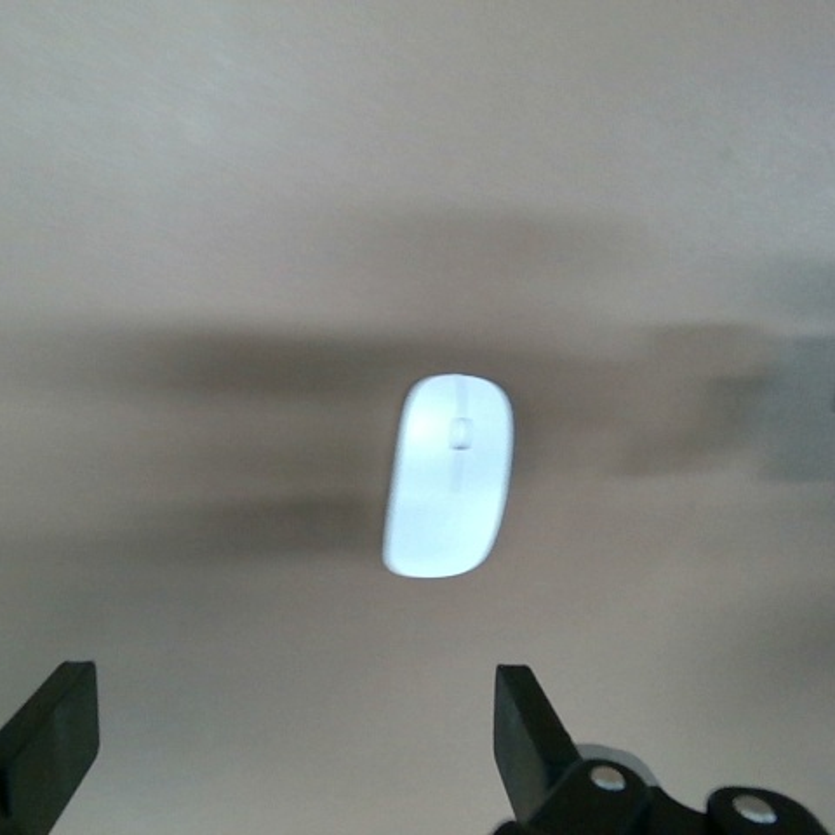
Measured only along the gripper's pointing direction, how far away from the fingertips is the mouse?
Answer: about 17.4 cm
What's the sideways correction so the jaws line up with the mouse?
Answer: right 6.6 cm
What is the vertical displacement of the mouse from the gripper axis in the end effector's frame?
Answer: up 2.5 cm
